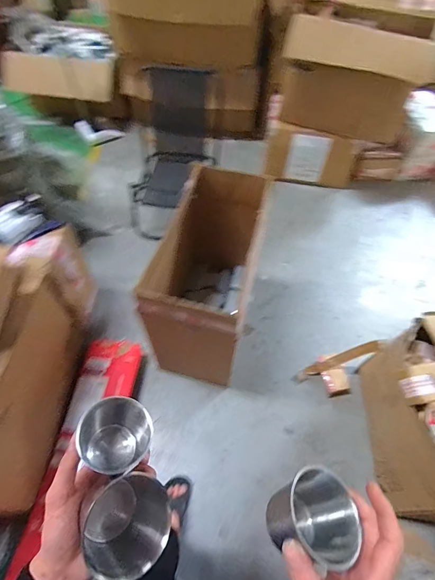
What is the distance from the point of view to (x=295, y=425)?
1382mm

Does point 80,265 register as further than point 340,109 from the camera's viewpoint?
No

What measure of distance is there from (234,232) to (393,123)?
4.175 ft

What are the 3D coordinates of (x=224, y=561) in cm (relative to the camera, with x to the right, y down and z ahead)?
(2.3, 95.4, 113.2)

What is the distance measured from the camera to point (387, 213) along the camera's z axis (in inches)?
83.35

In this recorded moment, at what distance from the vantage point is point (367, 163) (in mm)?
2132

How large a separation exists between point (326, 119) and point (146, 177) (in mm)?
1161

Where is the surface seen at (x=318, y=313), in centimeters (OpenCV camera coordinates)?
(55.9, 13.0, 178.0)

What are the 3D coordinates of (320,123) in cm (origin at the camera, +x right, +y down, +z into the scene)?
(64.0, -103.4, 200.3)

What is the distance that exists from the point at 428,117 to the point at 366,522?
2.607m

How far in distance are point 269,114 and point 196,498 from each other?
2.152 metres

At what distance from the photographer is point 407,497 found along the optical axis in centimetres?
108.7

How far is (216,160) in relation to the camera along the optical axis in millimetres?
1864

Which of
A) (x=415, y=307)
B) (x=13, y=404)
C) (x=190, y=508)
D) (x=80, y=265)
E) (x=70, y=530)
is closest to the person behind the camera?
(x=70, y=530)

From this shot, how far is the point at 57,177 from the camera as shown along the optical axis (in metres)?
1.698

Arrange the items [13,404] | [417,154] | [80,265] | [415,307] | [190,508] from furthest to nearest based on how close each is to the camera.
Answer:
1. [417,154]
2. [415,307]
3. [80,265]
4. [190,508]
5. [13,404]

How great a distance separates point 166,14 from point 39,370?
1860mm

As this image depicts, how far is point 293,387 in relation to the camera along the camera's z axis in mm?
1481

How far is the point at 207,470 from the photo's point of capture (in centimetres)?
128.2

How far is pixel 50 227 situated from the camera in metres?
1.319

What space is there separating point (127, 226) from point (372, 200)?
1.617 meters

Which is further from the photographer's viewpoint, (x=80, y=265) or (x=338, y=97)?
(x=338, y=97)

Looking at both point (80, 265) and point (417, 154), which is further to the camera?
point (417, 154)
